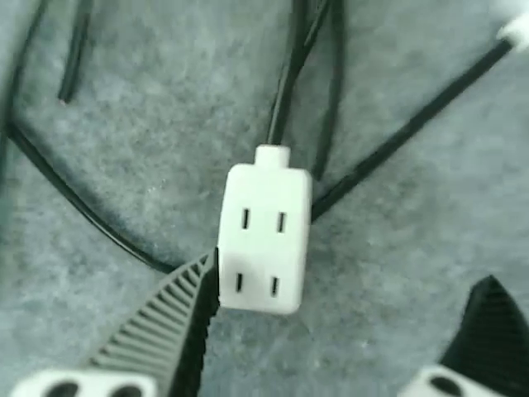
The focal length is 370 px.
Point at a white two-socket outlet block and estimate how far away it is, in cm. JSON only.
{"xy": [265, 215], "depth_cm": 12.1}
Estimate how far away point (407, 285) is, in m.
0.158
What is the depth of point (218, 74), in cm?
12.9
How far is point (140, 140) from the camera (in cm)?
13.2
